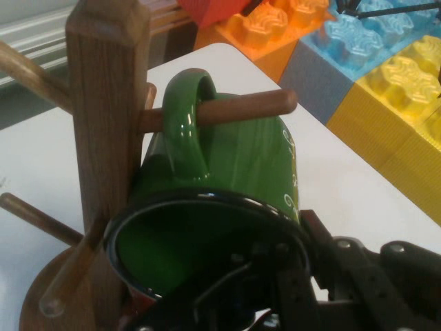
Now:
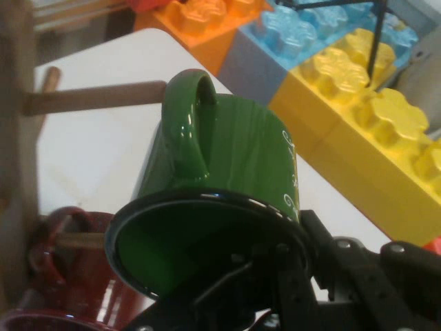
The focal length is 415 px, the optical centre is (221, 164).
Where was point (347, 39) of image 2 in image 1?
[415, 47]
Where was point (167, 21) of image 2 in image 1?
[229, 34]
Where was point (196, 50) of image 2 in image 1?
[258, 62]
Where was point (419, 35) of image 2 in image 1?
out of view
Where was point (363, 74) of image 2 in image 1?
[435, 84]
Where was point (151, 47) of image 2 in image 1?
[219, 61]
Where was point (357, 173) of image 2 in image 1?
[431, 189]
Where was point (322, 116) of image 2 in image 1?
[391, 128]
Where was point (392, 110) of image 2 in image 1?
out of view
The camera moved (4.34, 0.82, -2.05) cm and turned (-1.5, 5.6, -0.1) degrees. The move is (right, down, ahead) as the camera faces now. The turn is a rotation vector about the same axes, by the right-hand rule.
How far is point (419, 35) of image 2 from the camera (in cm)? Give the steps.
Same point in image 1: out of view, so can't triangulate
Depth: about 113.0 cm
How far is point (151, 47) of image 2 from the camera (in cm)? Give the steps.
Same point in image 1: (219, 61)
Lens distortion: small
Without the rotation = (219, 61) rotated by (1.5, -5.6, 0.1) degrees = (178, 49)
Parallax in x = 178 - 151 = 27 px
Pixels from centre = 178 - 221 = -43 px
Depth = (focal length * move right - pixels from centre * move ahead) / parallax = (415 * 4.34 - (-43) * (-2.05)) / 27 = (1801.1 - 88.15) / 27 = 1712.95 / 27 = 63.4 cm
